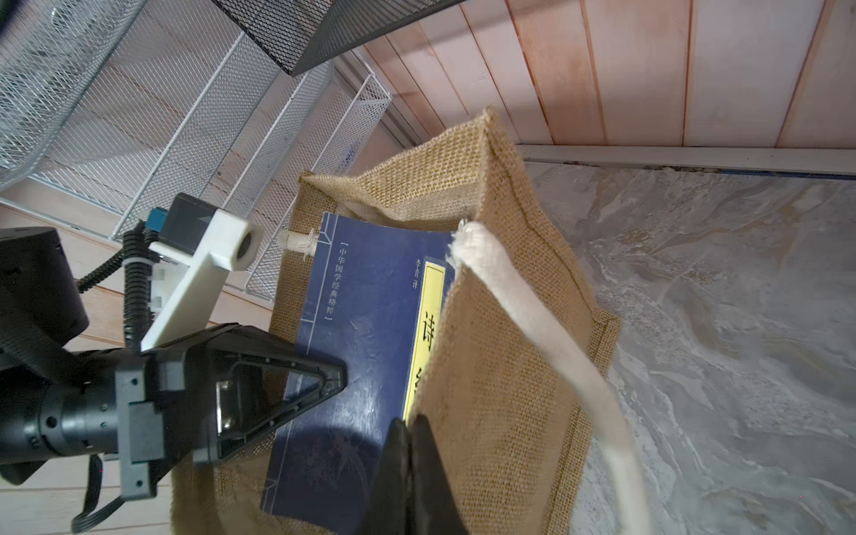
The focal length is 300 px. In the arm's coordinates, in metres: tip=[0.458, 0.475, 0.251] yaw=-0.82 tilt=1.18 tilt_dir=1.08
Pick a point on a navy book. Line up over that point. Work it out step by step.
Navy book: at (381, 277)
Spot straight below the gripper: (583, 467)
Gap right in the image ≈ -0.042 m
Gap up in the image ≈ 0.083 m
Image right, in the arm's axes = (cos(yaw), sin(yaw)) = (cos(-0.82), sin(-0.82)) = (0.682, -0.731)
Image up, in the arm's axes = (-sin(yaw), cos(yaw)) = (0.731, 0.682)
Move = gap right × image right + gap up × image up = -0.042 × (0.682, -0.731) + 0.083 × (0.731, 0.682) = (0.032, 0.087) m
New position = tip + move = (0.458, 0.475) + (0.032, 0.087) = (0.490, 0.562) m
Length of the move = √(0.032² + 0.087²) = 0.093 m
Lined up already (within 0.02 m)? 0.093 ≥ 0.02, so no
